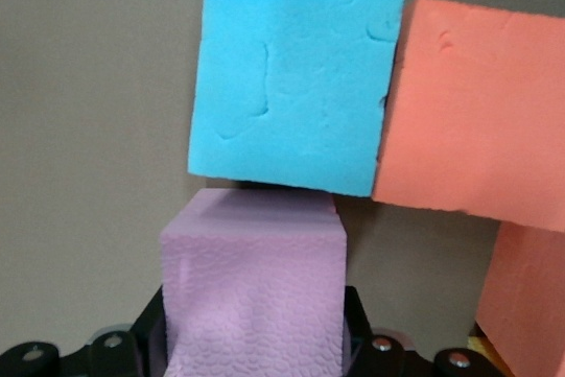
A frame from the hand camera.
Q: is the orange block at pixel (497, 91) left of the jaws
A: no
Q: How far apart are the fingertips and the pink block at pixel (254, 258)? Report lengths in centimetres.
A: around 5.2 centimetres
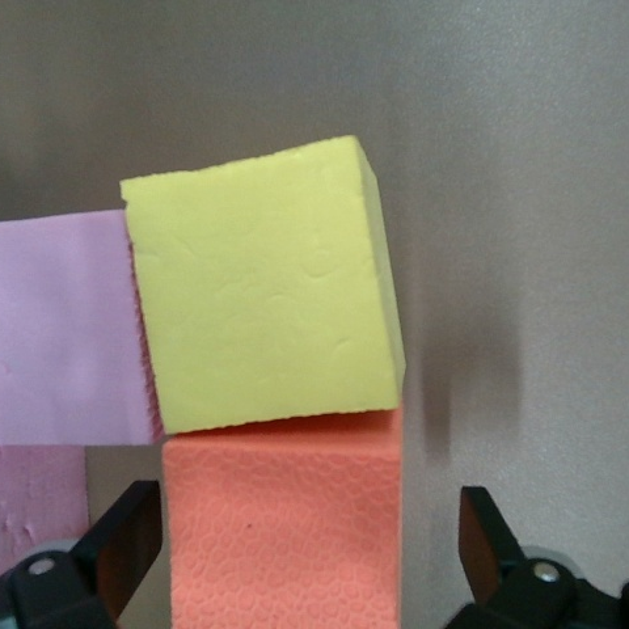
Q: How far apart are the fingertips and the yellow foam cube at pixel (262, 254)? Report lengths in centimetres.
A: around 9.1 centimetres
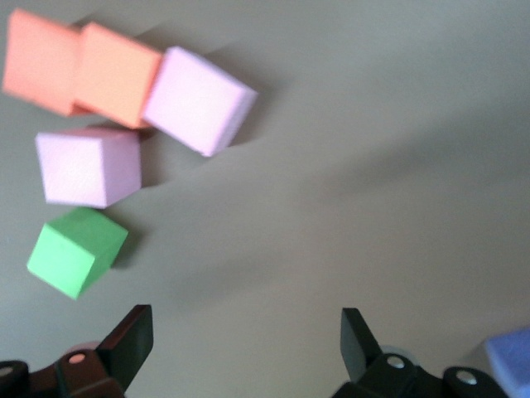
Q: How far apart are the fingertips and the pink block at pixel (89, 165)? Report lengths in centimetres.
A: around 20.3 centimetres
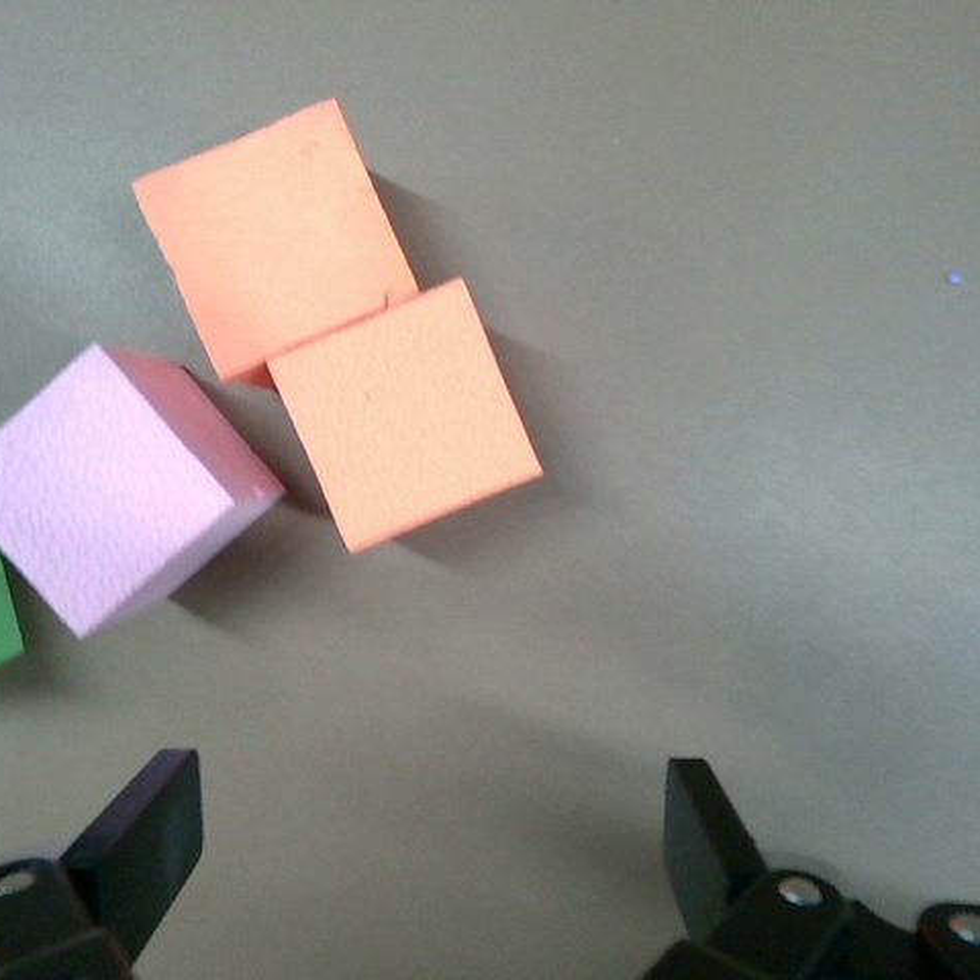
Q: How far apart are the fingertips and the pink block at pixel (117, 480)? Report lengths in centimetres.
A: around 12.7 centimetres
